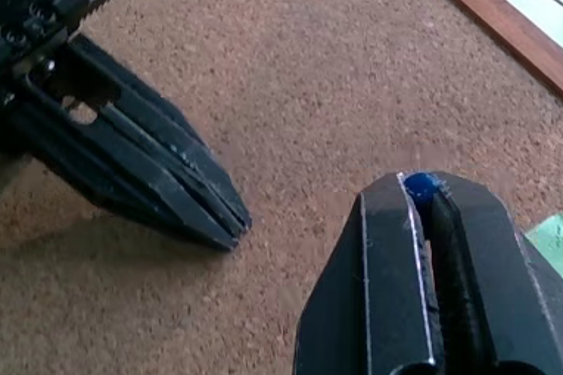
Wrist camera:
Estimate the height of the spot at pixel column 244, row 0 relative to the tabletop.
0 mm.
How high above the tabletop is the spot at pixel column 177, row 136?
34 mm.
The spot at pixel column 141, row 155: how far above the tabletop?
40 mm.
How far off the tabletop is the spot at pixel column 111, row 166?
40 mm.
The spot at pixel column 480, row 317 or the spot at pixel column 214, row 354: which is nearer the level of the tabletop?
The spot at pixel column 214, row 354.
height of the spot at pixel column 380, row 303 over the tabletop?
122 mm.
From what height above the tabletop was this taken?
185 mm.
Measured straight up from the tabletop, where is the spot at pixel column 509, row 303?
123 mm.
